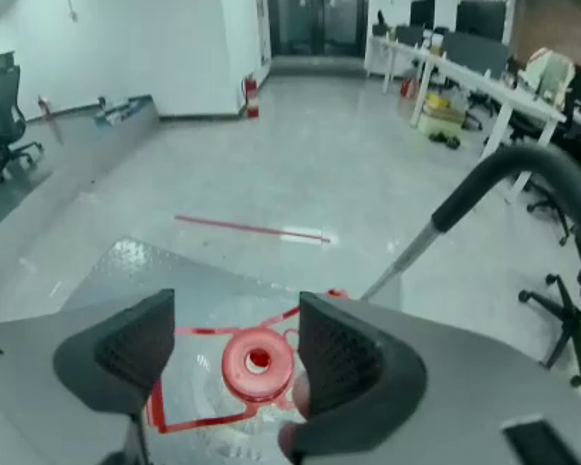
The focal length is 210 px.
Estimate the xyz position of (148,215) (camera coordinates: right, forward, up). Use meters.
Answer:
(-0.874, 1.149, 0.080)

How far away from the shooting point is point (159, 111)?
1.913 meters

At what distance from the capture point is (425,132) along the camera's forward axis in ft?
6.390

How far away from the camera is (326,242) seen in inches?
44.35

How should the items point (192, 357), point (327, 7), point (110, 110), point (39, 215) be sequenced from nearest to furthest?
point (192, 357)
point (39, 215)
point (110, 110)
point (327, 7)

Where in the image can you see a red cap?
(257, 361)

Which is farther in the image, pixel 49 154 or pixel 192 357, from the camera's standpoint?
pixel 49 154

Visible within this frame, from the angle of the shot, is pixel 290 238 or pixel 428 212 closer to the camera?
pixel 290 238

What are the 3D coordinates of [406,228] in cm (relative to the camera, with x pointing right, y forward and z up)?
(66.2, 121.2, 0.7)

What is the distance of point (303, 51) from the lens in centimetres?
319.5

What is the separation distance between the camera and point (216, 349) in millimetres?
612

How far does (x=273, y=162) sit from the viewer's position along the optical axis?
1.539 metres

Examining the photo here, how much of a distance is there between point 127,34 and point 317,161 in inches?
91.74

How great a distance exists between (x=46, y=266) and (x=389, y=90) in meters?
4.527

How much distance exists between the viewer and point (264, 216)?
1205mm

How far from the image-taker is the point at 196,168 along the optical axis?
57.78 inches

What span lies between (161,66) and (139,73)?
0.314 meters

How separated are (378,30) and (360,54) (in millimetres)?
715
